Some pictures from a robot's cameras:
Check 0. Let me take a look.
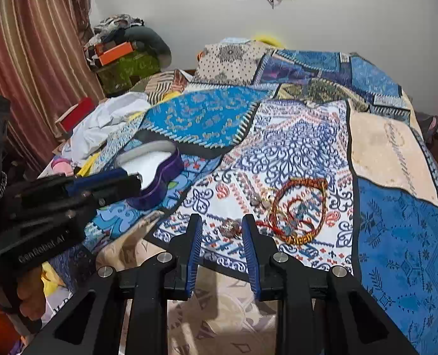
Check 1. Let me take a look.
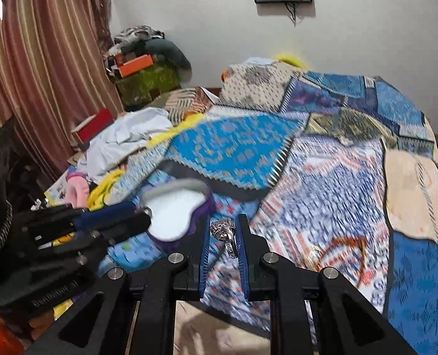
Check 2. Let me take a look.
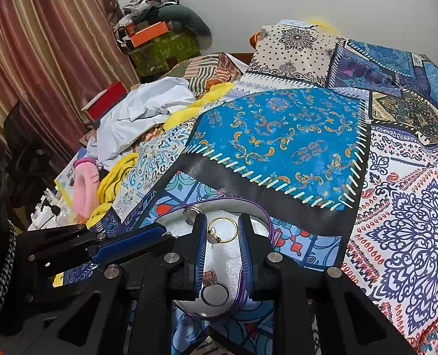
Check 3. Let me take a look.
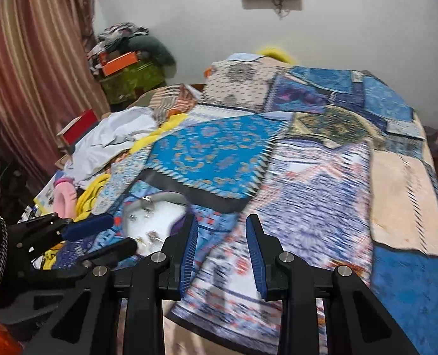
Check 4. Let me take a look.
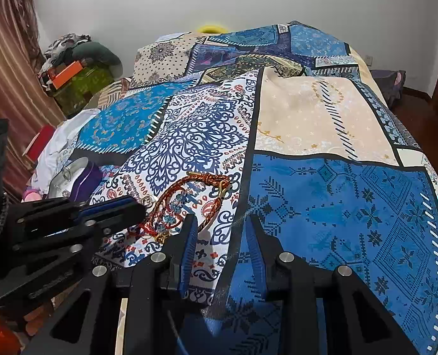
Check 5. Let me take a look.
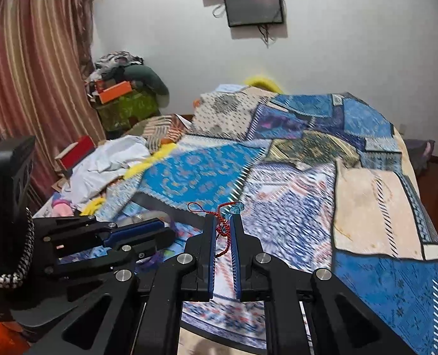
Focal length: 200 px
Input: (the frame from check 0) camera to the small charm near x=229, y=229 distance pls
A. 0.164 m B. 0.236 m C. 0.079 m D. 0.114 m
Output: A
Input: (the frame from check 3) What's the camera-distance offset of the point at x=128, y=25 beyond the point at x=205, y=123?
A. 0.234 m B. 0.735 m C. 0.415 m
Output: B
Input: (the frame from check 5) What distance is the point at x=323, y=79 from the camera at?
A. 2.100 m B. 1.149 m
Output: B
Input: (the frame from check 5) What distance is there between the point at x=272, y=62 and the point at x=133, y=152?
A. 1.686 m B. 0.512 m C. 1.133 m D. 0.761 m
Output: C
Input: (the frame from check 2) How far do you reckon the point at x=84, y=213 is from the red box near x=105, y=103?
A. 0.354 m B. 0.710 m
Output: B
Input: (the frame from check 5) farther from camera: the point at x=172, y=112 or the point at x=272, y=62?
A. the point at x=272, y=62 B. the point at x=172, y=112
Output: B
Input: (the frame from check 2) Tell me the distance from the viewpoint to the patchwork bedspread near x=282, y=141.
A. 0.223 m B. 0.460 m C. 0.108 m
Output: A
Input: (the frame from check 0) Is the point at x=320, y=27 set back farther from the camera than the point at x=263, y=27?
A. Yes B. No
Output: B
